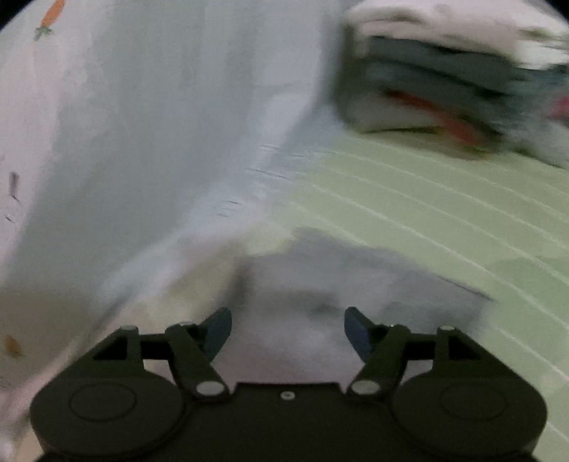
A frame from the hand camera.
Judging by eye, the surface at (x=320, y=317) is 22cm from the camera.
From the surface at (x=443, y=215) to the surface at (x=311, y=127) it is 24cm.
From the viewpoint of this photo, the surface at (x=311, y=127) is 37cm away.
Comparing how far the surface at (x=451, y=174) and the surface at (x=286, y=349) are from the camera, the farther is the surface at (x=451, y=174).
The image puts the surface at (x=504, y=278) at a depth of 17cm.
From where the picture was taken, the surface at (x=443, y=215) is about 23cm away.
The surface at (x=504, y=278) and the surface at (x=249, y=75) are 36cm apart.
